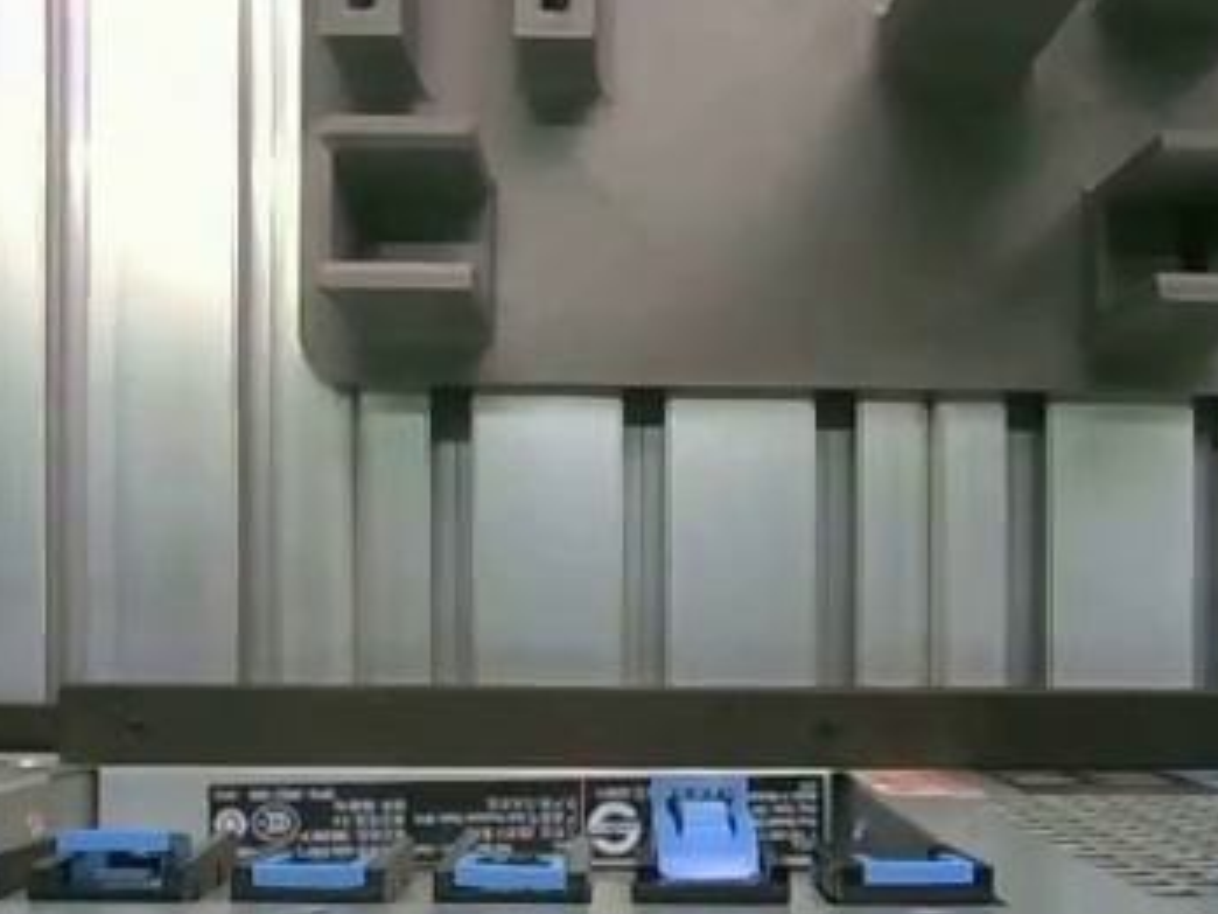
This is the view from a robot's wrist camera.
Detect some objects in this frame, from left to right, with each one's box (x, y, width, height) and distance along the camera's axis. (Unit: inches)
black and blue clip: [28, 826, 206, 77], 5.5 in
black and blue clip: [634, 774, 154, 129], 5.9 in
black and blue clip: [816, 840, 182, 67], 5.4 in

